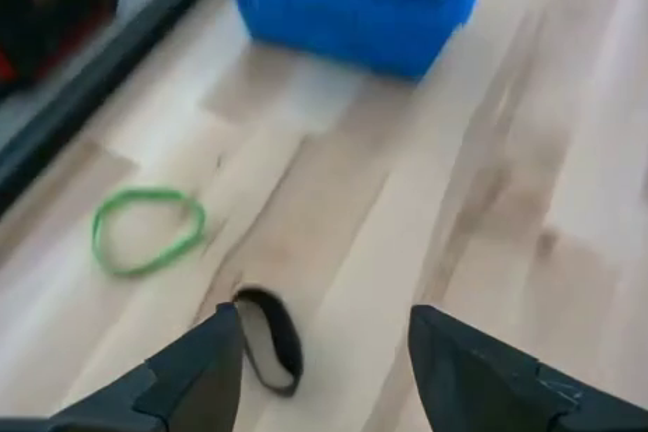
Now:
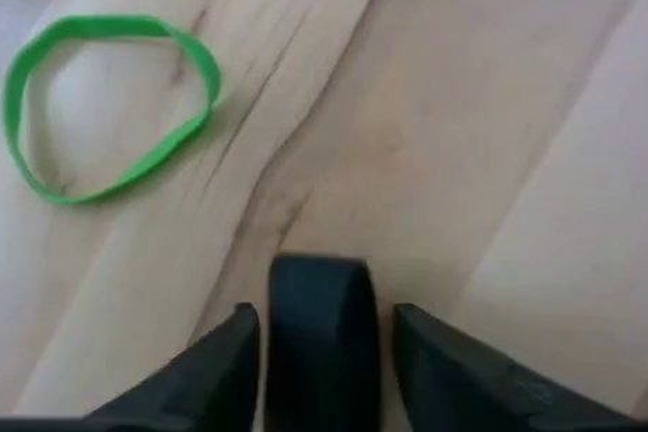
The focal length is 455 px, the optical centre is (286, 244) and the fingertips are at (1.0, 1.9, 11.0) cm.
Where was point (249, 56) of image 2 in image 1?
[220, 208]
